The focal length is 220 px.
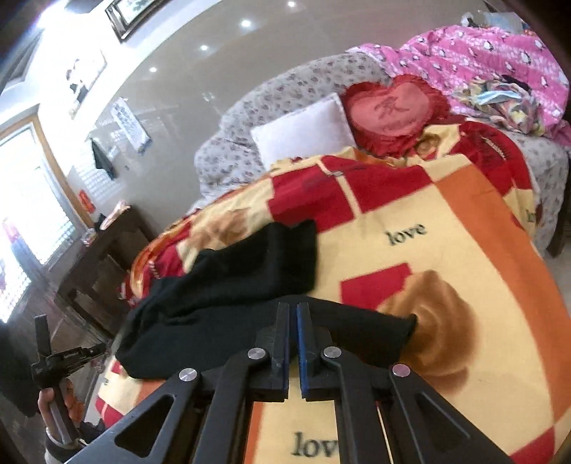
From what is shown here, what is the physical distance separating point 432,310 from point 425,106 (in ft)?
2.51

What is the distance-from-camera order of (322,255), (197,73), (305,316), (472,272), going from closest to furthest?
(305,316)
(472,272)
(322,255)
(197,73)

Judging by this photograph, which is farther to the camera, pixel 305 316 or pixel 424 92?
pixel 424 92

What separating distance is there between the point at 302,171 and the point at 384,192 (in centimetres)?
27.5

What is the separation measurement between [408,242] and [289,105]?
0.86m

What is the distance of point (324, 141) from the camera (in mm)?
727

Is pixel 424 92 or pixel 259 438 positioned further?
pixel 424 92

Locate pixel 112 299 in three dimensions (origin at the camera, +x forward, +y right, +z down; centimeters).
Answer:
(164.8, -172.8, 45.7)

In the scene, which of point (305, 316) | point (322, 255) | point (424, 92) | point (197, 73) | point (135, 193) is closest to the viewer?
point (305, 316)

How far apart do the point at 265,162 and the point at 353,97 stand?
47.3 centimetres

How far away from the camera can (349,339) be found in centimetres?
15.8

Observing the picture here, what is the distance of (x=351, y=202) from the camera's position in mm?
316

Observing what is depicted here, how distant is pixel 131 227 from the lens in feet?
5.09

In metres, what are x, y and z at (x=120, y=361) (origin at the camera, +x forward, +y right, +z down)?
(0.312, -0.338, 0.220)

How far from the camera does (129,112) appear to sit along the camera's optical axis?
1073 mm

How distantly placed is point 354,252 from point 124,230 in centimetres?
188.8

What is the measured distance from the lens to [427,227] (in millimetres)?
244

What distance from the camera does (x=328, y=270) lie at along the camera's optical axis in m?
0.29

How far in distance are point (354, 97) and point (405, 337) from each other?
3.050 feet

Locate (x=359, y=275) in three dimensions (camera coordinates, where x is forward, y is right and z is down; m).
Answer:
(0.256, 0.087, 0.027)

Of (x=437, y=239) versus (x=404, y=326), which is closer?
(x=404, y=326)

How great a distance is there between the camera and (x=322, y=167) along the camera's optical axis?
19.71 inches

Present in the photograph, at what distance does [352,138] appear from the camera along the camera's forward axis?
0.74 metres
